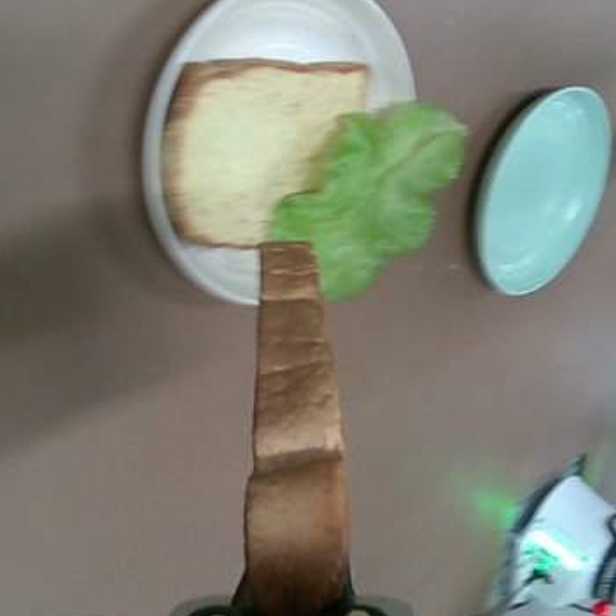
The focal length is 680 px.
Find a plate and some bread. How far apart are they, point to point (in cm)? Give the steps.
Plate: pixel (541, 189), depth ≈ 66.5 cm
Bread: pixel (296, 513), depth ≈ 12.2 cm
Offset in the image plane ≈ 25.6 cm
Depth offset = 66.5 − 12.2 = 54.3 cm
Distance = √(offset in the image plane² + depth offset²) = √(25.6² + 54.3²) = 60.0 cm
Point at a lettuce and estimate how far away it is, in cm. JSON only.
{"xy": [370, 212], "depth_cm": 44.9}
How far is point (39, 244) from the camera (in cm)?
35.2
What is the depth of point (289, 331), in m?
0.165
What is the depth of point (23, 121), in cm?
32.4
